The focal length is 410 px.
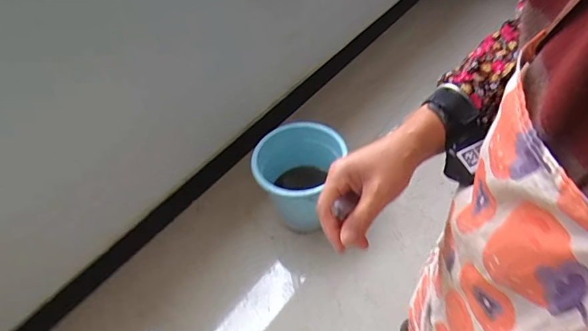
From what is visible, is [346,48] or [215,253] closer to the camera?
[215,253]

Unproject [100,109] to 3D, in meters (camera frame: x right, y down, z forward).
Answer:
(-0.558, -0.164, 1.203)

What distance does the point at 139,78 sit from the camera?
1.244 meters

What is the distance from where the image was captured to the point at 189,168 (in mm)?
1606

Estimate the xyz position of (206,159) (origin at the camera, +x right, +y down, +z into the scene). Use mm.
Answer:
(-346, -25, 1642)

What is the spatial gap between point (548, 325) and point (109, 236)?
151.0 cm

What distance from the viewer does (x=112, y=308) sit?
156.7 cm

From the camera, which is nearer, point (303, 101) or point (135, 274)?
point (135, 274)

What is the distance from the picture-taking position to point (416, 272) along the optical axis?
1365 millimetres

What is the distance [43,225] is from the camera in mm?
1376

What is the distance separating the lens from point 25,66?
98.8 centimetres

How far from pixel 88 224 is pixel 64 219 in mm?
74

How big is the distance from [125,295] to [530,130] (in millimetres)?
1635

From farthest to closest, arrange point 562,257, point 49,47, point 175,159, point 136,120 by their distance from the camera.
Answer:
1. point 175,159
2. point 136,120
3. point 49,47
4. point 562,257

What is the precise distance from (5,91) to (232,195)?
0.879m

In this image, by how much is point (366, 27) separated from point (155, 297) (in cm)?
152.0

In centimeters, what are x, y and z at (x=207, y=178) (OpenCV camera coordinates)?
(-34.7, 5.2, 167.3)

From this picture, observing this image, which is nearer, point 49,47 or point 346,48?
point 49,47

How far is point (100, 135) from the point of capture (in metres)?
1.275

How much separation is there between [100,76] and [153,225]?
68.2cm

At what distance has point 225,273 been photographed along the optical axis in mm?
1758

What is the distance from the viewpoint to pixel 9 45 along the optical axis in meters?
0.901

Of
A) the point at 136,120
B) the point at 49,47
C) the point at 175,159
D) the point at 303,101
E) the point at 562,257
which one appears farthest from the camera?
the point at 303,101
